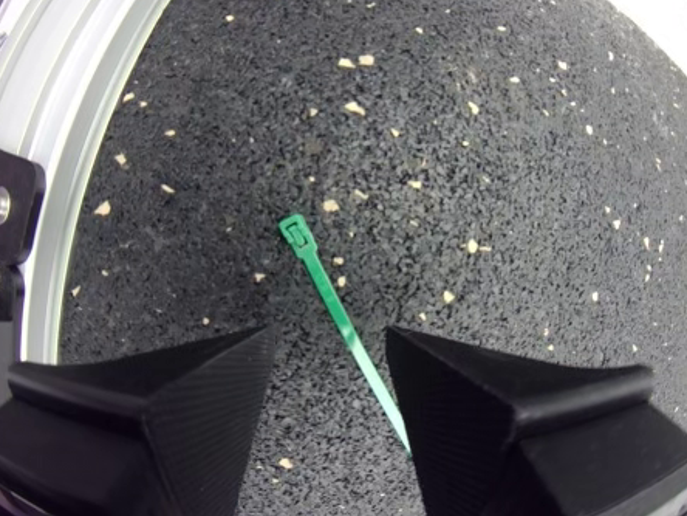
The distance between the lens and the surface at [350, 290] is 12.8 centimeters.
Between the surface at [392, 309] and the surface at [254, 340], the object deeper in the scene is the surface at [392, 309].
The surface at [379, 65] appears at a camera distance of 12.6 centimeters.
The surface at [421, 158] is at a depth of 12.9 centimeters.
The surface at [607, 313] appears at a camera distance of 14.1 centimeters.
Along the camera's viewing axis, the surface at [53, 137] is 9.3 centimeters out.
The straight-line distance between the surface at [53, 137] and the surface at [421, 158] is 14.4 centimeters.
